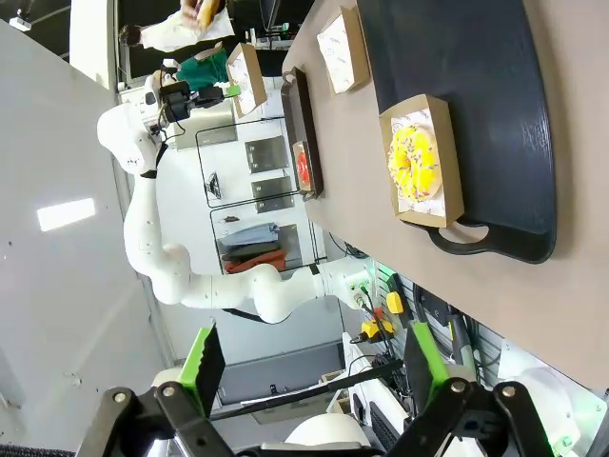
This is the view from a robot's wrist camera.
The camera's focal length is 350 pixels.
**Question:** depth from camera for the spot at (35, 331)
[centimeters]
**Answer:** 164.2 centimeters

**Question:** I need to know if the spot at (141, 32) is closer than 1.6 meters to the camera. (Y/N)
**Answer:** N

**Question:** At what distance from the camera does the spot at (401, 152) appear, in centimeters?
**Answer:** 40.5 centimeters

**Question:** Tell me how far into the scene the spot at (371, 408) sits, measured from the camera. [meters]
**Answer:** 1.143 meters

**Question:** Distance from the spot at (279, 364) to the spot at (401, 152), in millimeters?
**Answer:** 4779 millimeters

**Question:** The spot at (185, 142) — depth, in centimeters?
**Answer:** 415.9 centimeters

